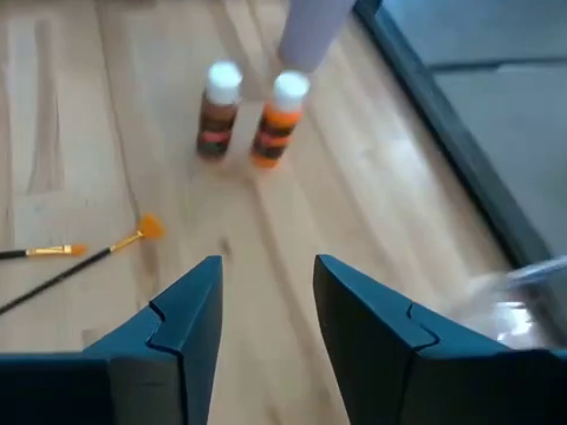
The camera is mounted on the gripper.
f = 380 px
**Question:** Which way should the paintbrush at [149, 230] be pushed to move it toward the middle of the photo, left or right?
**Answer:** right

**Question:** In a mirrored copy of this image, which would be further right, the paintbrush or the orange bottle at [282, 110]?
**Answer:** the paintbrush

